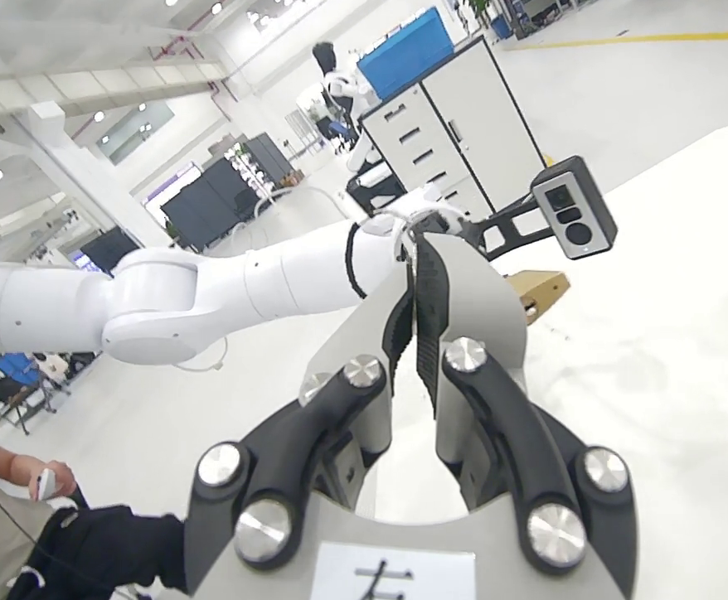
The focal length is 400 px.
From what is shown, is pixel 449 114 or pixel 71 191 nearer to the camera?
pixel 449 114

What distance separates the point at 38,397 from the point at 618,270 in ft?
22.986

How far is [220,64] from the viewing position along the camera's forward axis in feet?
20.083

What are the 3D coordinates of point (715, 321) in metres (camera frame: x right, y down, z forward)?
(0.308, 0.021, 0.309)

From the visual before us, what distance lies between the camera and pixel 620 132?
207.7cm

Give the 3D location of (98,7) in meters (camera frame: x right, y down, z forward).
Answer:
(-3.153, -3.429, 4.303)

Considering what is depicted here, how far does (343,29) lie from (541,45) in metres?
2.992

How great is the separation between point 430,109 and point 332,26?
5126 mm

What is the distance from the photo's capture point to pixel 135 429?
341.6cm

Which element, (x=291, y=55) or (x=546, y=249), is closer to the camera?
(x=546, y=249)

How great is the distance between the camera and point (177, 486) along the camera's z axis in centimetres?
230.9

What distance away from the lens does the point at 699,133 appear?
1.598 meters

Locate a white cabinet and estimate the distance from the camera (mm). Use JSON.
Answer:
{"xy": [460, 126], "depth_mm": 1882}

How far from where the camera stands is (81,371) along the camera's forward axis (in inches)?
252.18

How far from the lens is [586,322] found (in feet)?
1.346

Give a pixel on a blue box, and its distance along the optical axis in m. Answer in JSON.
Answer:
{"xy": [404, 51], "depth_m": 1.769}

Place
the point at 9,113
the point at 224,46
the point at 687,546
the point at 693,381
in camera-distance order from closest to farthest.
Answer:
the point at 687,546
the point at 693,381
the point at 9,113
the point at 224,46

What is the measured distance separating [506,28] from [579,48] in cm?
230.8

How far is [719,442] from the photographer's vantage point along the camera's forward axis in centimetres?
25.5
